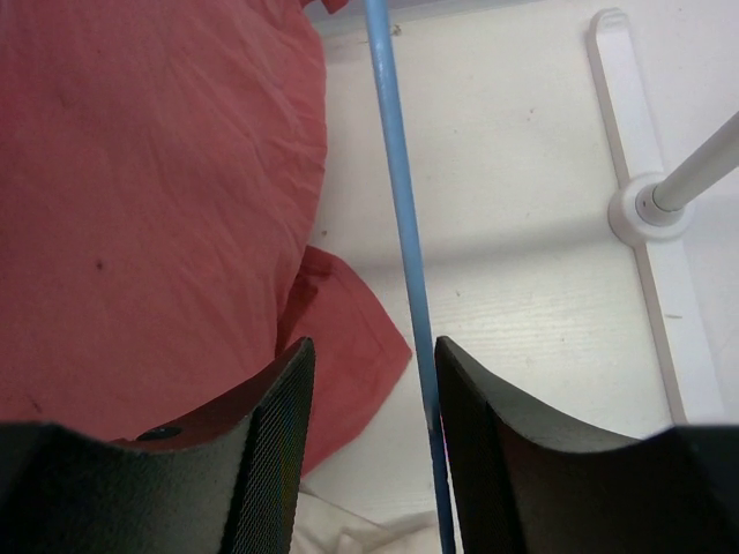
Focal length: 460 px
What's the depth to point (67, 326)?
6.1 inches or so.
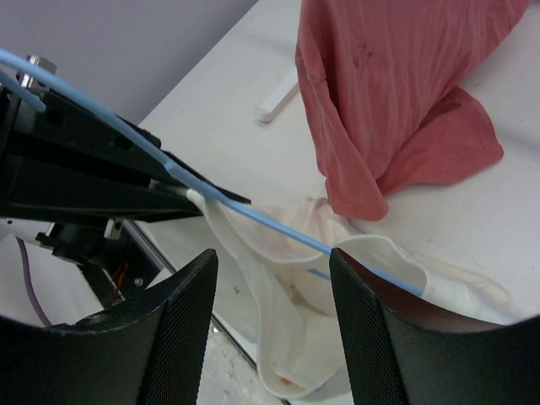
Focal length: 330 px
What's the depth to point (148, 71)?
29.8 inches or so.
